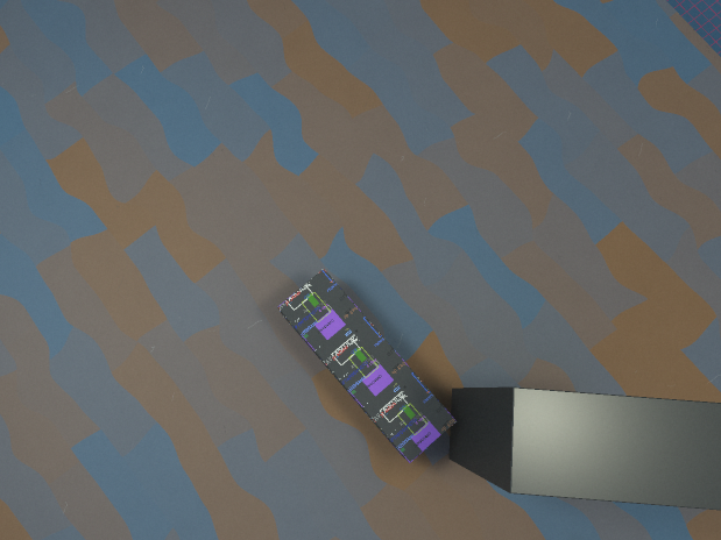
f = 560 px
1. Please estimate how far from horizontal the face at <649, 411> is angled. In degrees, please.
0°
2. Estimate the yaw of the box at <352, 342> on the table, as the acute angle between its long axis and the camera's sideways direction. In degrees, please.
49°
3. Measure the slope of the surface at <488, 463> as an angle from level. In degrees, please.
90°
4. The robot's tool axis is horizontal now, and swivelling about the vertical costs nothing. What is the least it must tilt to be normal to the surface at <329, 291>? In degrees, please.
90°
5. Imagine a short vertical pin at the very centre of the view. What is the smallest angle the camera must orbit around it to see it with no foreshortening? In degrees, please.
77°
